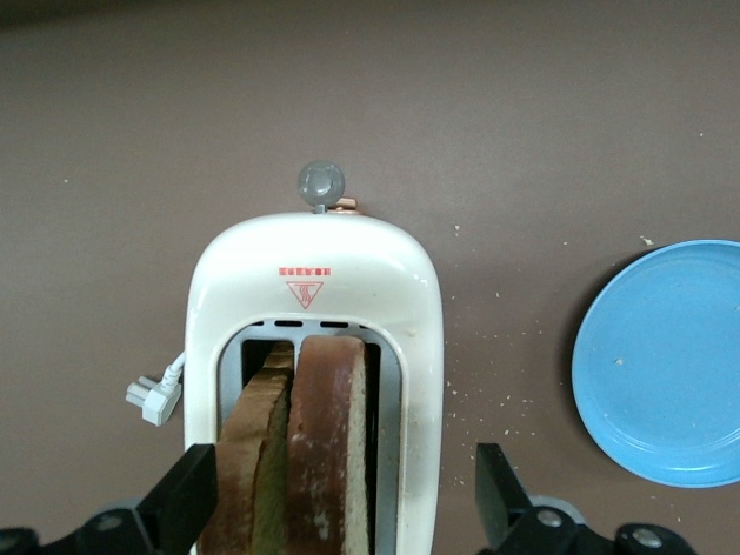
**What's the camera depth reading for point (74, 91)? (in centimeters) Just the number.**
36.5

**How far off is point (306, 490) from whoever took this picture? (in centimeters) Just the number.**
13.3

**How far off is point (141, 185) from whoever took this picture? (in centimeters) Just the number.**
37.0

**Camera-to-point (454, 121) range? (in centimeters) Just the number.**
36.0

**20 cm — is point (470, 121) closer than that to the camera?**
No.

